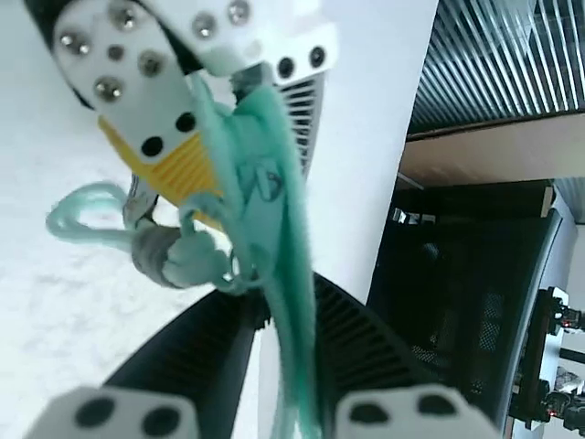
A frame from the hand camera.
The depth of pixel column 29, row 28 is 257 millimeters.
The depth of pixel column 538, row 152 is 1167 millimeters.
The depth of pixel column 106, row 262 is 306 millimeters.
